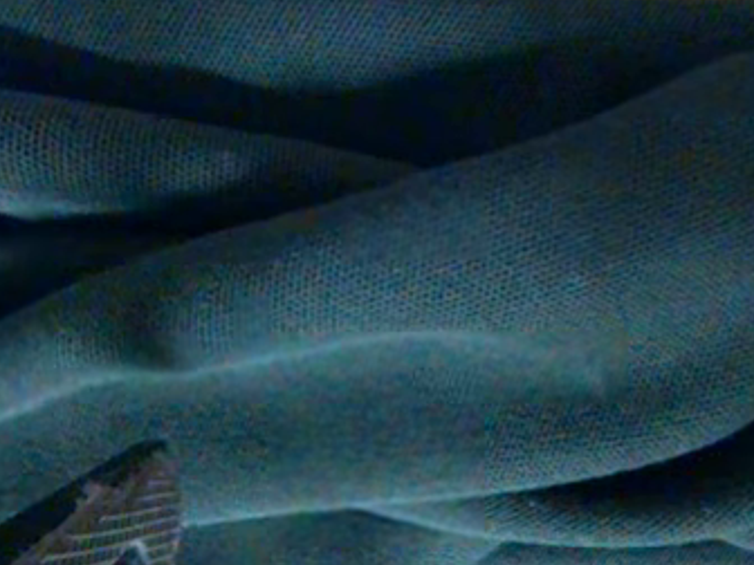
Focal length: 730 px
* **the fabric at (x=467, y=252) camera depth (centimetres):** 10
